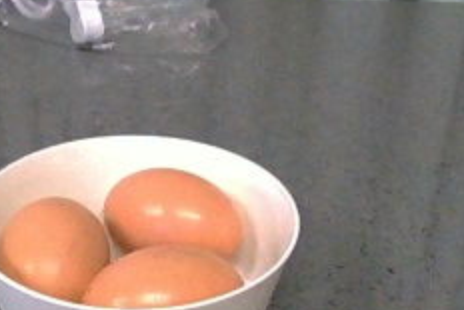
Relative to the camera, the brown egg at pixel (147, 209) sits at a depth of 30.8 cm.
